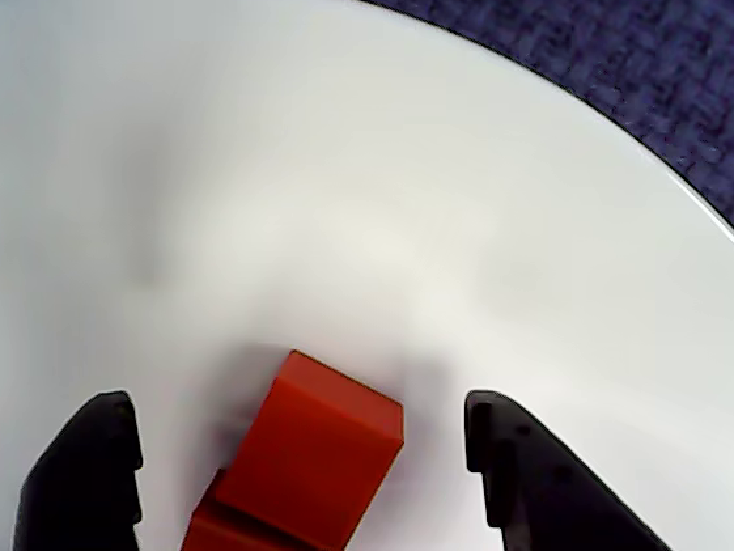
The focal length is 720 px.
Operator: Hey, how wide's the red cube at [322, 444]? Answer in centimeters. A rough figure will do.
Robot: 2cm.
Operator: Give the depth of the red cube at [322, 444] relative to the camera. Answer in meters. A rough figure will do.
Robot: 0.11m.
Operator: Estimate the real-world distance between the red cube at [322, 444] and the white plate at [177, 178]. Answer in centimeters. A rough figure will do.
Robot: 5cm.
